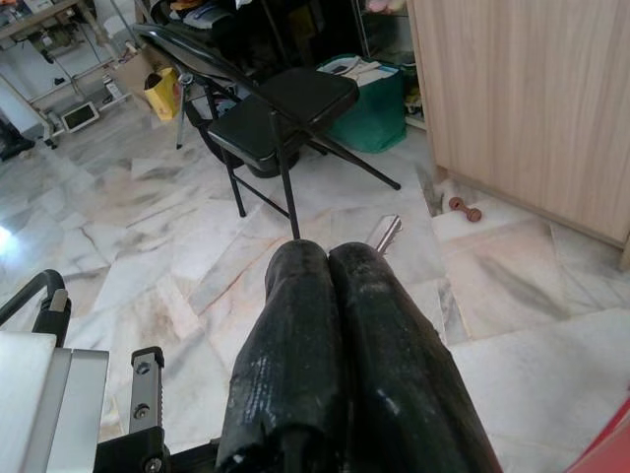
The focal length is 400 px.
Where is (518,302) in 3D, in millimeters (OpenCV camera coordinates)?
(506, 175, 982)

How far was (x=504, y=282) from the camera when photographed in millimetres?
1030

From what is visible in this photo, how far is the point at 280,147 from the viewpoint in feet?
3.543

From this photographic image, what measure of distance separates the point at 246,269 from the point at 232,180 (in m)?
0.360

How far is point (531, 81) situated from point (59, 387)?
3.185ft

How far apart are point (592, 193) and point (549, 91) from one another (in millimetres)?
257

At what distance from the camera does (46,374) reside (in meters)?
0.106

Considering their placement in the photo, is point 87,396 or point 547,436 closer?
point 87,396

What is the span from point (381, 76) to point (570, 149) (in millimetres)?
819

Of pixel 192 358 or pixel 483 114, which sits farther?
pixel 192 358

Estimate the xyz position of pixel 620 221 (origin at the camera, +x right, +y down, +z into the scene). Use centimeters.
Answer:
(67.5, -2.2, 87.0)

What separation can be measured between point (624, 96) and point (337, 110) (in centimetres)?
68.9

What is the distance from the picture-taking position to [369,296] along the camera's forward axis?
70mm

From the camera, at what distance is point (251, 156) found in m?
1.155

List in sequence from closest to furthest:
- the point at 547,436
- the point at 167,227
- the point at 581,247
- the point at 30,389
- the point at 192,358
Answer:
the point at 30,389 → the point at 547,436 → the point at 581,247 → the point at 192,358 → the point at 167,227

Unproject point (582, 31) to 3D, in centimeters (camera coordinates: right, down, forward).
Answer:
(47.2, -35.3, 69.8)

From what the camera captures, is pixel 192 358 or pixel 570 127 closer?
pixel 570 127

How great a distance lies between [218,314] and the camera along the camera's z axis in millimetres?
1321

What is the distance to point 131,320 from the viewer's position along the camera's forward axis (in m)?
1.450

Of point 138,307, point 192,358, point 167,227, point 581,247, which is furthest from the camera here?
point 167,227

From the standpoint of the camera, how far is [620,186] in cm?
82.2

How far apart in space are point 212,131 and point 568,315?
1160mm

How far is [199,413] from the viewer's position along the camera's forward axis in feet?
3.573
